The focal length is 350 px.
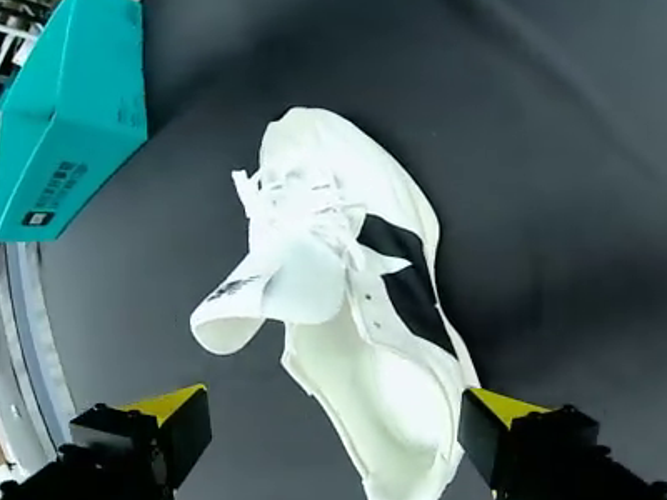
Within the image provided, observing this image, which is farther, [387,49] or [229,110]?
[229,110]

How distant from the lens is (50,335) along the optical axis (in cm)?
56.6

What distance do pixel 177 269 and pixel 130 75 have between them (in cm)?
28.2

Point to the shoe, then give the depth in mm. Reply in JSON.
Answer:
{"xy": [354, 287], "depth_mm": 178}

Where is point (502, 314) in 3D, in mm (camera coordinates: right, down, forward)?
(126, 47, 237)

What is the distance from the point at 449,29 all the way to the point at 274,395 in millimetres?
376

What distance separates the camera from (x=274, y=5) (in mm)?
315

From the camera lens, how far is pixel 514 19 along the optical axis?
0.732 feet

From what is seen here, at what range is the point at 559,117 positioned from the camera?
0.22 m

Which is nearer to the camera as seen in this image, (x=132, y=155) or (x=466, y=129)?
(x=466, y=129)

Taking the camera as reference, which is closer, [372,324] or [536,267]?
[372,324]

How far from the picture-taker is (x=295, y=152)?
9.36 inches

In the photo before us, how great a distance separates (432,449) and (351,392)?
0.06 meters

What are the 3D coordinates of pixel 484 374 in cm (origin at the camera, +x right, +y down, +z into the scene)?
(11.7, 9.5, 24.2)

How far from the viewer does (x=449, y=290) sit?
25.4cm

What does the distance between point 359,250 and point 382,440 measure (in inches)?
4.65

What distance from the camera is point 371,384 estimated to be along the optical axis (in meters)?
0.20

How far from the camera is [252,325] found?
6.23 inches
